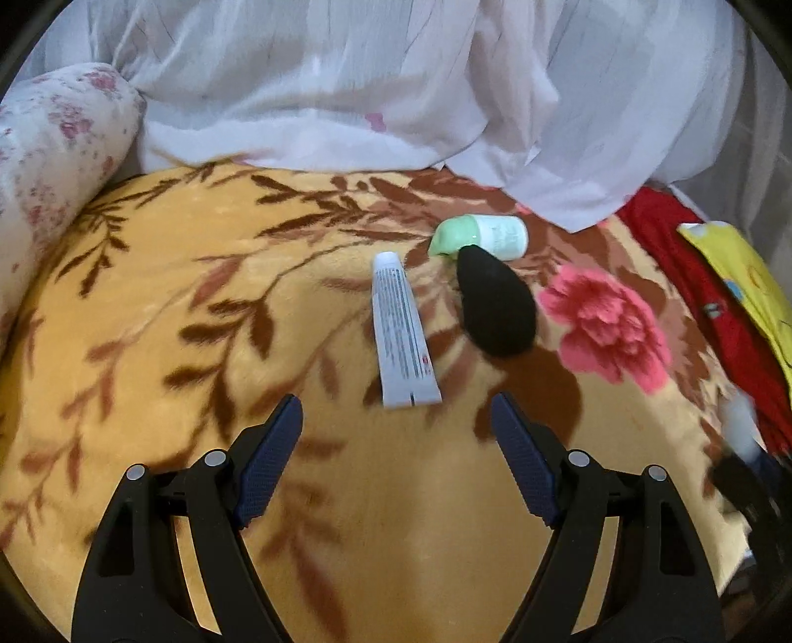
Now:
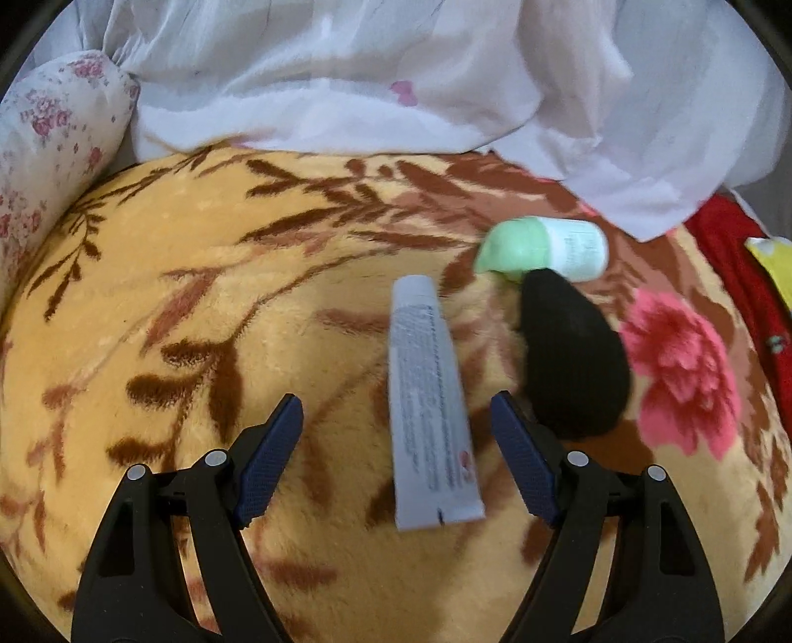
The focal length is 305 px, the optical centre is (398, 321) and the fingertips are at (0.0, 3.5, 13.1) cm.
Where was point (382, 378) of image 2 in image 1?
[369, 316]
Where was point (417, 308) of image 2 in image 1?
[389, 270]
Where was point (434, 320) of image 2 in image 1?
[400, 277]
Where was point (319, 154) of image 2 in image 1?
[309, 171]
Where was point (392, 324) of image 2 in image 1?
[374, 280]
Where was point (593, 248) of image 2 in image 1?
[515, 233]
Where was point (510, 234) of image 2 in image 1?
[451, 226]
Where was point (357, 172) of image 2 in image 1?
[340, 186]
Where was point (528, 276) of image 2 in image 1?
[461, 251]
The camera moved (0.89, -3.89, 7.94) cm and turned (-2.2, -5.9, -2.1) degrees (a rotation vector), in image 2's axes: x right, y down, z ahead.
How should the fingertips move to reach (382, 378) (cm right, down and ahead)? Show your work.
Match in image 1: (369, 316)
Lens distortion: small
Corrected for the turn = (369, 316) rotated by (2.2, 5.9, 2.1) degrees = (401, 304)
Shift in y = 304 - 378 = -74 px
Pixels from centre = 304 - 321 = -17 px
Depth = (focal length * move down - pixels from centre * move ahead) / shift = (305 * (-3.89) - (-17) * 7.94) / (-74) = (-1186.45 - (-134.98)) / (-74) = -1051.47 / (-74) = 14.2 cm
Right of the camera = (x - centre x) * depth / focal length = (382 - 398) * 14.2 / 305 = -0.7 cm
Down from the camera = (y - centre y) * depth / focal length = (378 - 321) * 14.2 / 305 = 2.7 cm
Offset = (right, down, depth) - fingertips = (-0.7, 2.7, 14.2) - (0.0, 3.5, 13.1) = (-0.7, -0.8, 1.1) cm
Between the fingers? maybe
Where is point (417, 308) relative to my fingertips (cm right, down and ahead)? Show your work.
Match in image 1: (389, 270)
Lens distortion: small
Corrected for the turn = (389, 270) rotated by (2.2, 5.9, 2.1) degrees = (423, 258)
Shift in y = 258 - 308 = -50 px
Pixels from centre = 258 - 321 = -63 px
Depth = (focal length * move down - pixels from centre * move ahead) / shift = (305 * (-3.89) - (-63) * 7.94) / (-50) = (-1186.45 - (-500.22)) / (-50) = -686.23 / (-50) = 13.7 cm
Right of the camera = (x - centre x) * depth / focal length = (417 - 398) * 13.7 / 305 = 0.9 cm
Down from the camera = (y - centre y) * depth / focal length = (308 - 321) * 13.7 / 305 = -0.6 cm
Offset = (right, down, depth) - fingertips = (0.9, -0.6, 13.7) - (0.0, 3.5, 13.1) = (0.9, -4.1, 0.6) cm
Between the fingers? no
